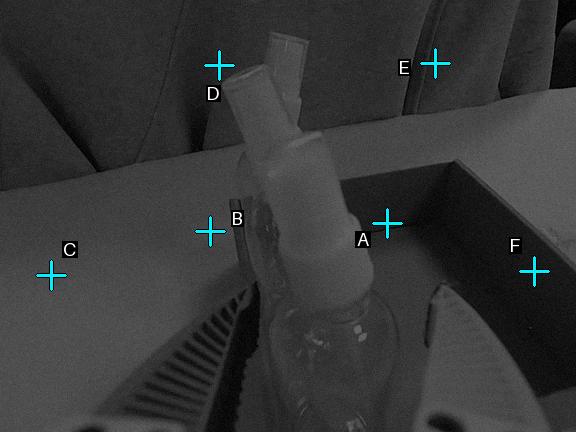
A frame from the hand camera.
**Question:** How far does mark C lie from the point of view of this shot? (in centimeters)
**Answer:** 31.0

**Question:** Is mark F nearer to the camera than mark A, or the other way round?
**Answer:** mark F

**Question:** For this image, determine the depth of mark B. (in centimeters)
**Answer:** 33.5

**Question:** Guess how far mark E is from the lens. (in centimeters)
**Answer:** 44.2

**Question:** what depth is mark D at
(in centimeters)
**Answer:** 39.1

